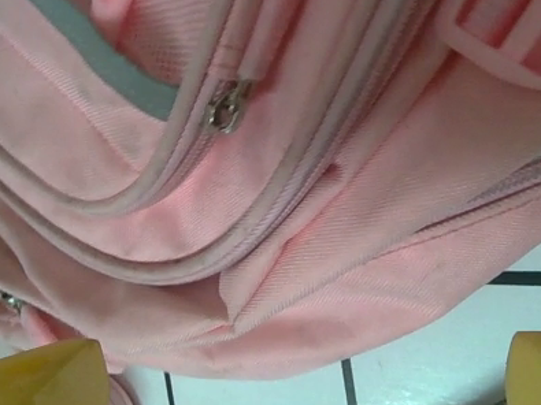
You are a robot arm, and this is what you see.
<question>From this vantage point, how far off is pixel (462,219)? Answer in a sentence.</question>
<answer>The z-distance from the camera to pixel (462,219) is 5.0 in.</answer>
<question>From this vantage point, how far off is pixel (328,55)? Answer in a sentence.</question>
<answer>The z-distance from the camera to pixel (328,55) is 4.5 in.</answer>
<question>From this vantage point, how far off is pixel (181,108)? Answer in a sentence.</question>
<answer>The z-distance from the camera to pixel (181,108) is 5.0 in.</answer>
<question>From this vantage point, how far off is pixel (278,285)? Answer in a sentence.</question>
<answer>The z-distance from the camera to pixel (278,285) is 5.6 in.</answer>
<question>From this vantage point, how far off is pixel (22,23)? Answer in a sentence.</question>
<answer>The z-distance from the camera to pixel (22,23) is 6.7 in.</answer>
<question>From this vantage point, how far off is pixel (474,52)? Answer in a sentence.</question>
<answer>The z-distance from the camera to pixel (474,52) is 3.9 in.</answer>
